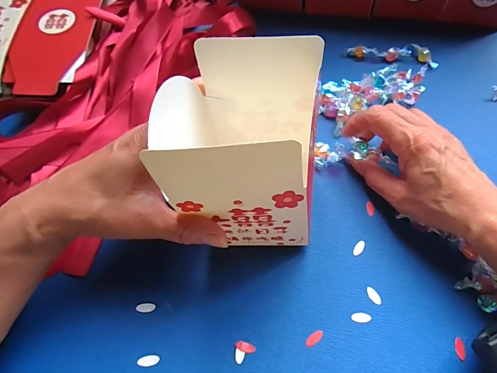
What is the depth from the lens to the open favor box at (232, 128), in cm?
20.7
